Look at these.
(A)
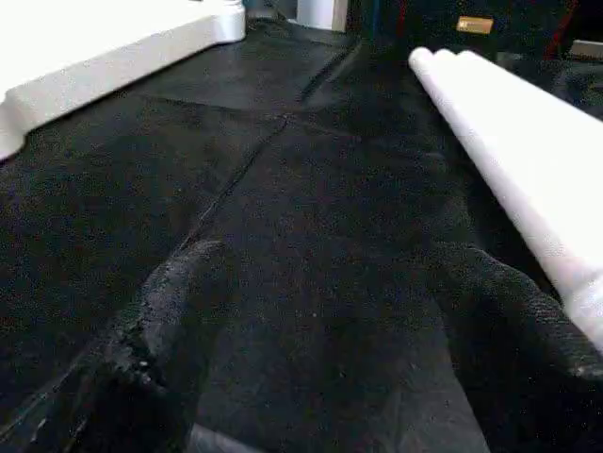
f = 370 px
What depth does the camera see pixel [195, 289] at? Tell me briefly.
0.076 m from the camera.
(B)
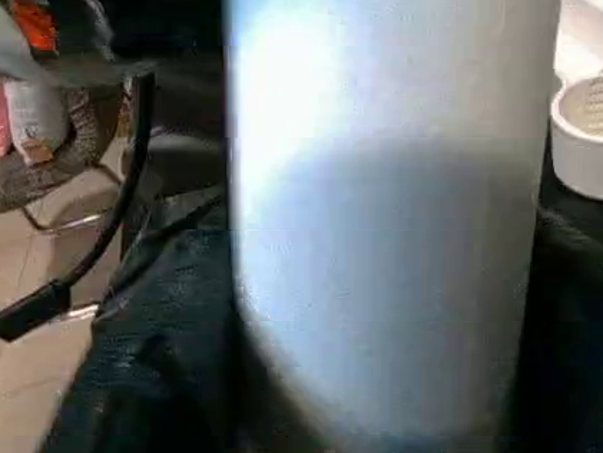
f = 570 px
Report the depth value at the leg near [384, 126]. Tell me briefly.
Approximately 0.061 m.
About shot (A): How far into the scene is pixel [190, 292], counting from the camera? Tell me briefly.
Maybe 0.074 m.
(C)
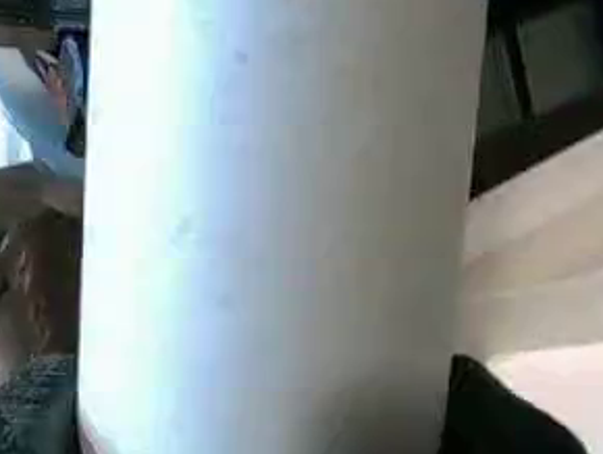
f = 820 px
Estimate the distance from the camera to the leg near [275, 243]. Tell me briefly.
The camera is 0.076 m from the leg near [275, 243].
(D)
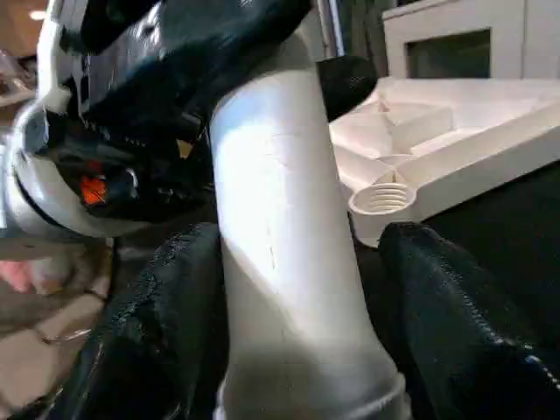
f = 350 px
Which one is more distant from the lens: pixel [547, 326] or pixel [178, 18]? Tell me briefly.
Looks like pixel [547, 326].
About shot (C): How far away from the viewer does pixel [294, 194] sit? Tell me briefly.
About 0.076 m from the camera.
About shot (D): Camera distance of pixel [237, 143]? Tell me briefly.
Estimated at 0.096 m.
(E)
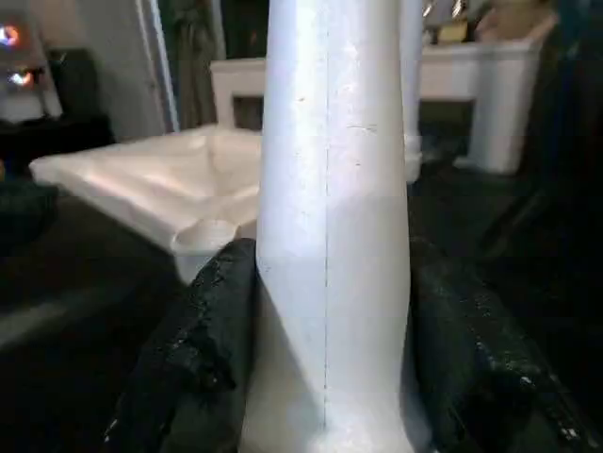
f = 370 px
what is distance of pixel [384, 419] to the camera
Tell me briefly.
Close to 0.077 m.
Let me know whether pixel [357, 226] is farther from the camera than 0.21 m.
Nope
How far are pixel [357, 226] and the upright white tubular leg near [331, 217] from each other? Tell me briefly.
I'd say 0.006 m.
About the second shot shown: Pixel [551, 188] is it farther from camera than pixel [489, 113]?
Yep
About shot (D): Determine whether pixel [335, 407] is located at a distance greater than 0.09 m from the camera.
Nope
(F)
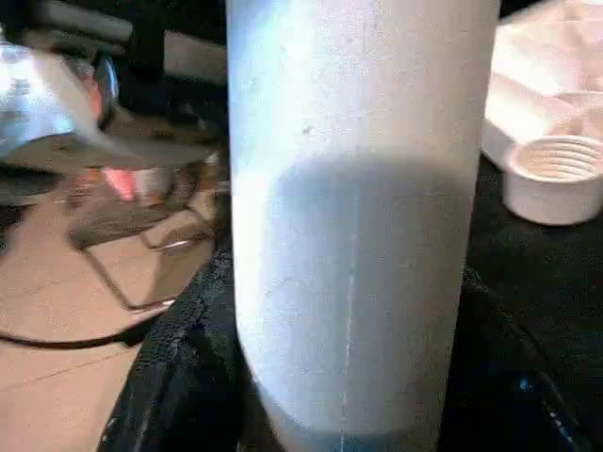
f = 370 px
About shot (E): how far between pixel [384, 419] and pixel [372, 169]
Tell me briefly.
Looks like 0.056 m.
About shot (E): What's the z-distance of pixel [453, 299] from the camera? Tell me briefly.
I'd estimate 0.075 m.
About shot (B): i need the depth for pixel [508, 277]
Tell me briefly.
The camera is 0.072 m from pixel [508, 277].
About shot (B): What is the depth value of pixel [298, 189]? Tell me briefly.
0.067 m, roughly.
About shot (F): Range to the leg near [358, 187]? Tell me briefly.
About 0.058 m.
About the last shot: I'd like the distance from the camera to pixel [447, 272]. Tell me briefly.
It's about 0.067 m away.
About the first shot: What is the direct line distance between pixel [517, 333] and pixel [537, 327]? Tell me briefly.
About 0.004 m.
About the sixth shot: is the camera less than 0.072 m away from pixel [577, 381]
Nope
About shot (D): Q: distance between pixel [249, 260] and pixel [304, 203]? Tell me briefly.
My estimate is 0.020 m.
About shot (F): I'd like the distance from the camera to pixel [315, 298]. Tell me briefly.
I'd say 0.063 m.
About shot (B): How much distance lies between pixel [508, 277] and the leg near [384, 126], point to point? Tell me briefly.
Just about 0.027 m.
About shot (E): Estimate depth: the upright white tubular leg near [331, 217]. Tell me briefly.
I'd say 0.087 m.
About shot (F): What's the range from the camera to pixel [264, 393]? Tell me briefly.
Depth: 0.071 m.
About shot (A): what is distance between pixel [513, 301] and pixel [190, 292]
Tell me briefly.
Close to 0.065 m.
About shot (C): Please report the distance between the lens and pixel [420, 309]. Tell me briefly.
About 0.083 m from the camera.
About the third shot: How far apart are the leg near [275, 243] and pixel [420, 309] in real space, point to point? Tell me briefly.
That's roughly 0.017 m.
